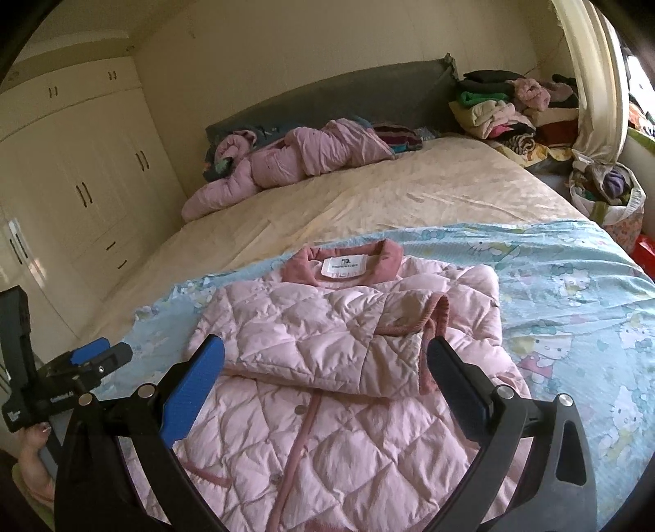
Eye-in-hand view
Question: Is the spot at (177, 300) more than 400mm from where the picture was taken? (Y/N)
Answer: Y

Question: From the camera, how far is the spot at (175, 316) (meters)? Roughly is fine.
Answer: The spot at (175, 316) sits about 0.59m away.

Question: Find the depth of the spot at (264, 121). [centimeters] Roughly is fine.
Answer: Close to 175cm.

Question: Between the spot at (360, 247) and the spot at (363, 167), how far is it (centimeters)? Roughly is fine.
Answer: It comes to 82cm.

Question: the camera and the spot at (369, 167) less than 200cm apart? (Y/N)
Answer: Y

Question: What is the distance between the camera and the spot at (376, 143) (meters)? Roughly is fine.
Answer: I'd estimate 1.10m.

